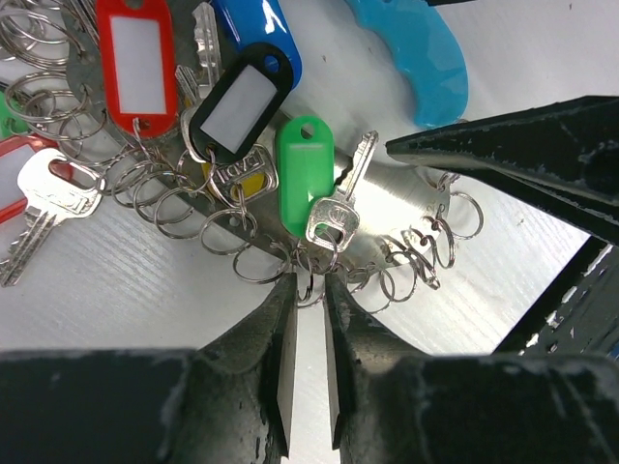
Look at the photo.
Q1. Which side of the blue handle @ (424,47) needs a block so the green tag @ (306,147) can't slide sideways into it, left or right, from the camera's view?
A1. Left

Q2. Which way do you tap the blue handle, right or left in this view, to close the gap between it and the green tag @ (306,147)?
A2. Left

